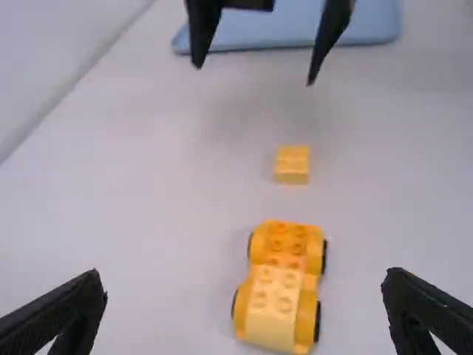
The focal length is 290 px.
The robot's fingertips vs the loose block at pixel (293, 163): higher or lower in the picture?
Lower.
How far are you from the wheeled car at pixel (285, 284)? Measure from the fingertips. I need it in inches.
4.3in.
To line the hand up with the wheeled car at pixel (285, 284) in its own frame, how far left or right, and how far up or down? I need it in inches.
1.1in right; 3.0in down.
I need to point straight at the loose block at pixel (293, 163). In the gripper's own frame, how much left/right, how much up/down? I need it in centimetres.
4.8cm right; 3.7cm down.
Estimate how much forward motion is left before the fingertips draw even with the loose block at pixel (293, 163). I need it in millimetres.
189mm.
